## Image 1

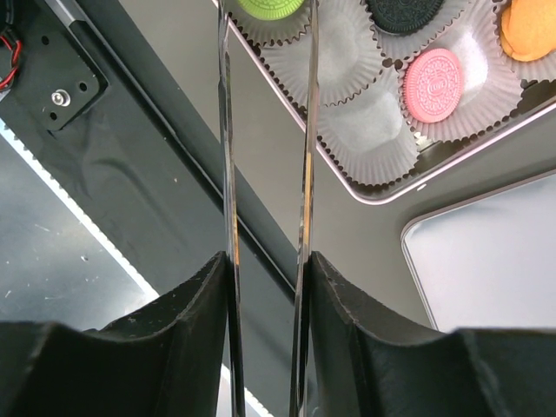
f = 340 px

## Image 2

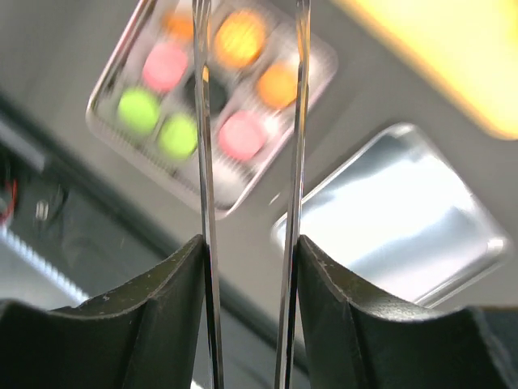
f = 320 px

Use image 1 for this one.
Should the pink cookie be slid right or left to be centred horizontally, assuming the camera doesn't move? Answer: left
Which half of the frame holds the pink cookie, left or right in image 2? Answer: left
